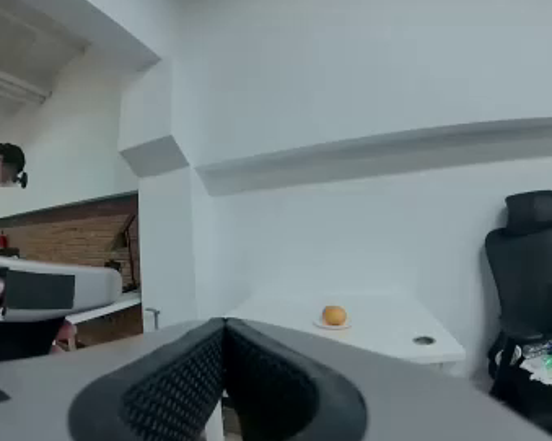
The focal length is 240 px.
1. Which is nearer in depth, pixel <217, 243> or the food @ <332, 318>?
The food @ <332, 318>, it seems.
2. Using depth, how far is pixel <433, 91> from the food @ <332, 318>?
41 inches or so.
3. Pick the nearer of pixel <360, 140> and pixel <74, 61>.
Going with pixel <360, 140>.
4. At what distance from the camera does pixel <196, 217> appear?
Roughly 49 inches from the viewpoint.
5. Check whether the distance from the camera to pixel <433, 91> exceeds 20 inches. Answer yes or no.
Yes.
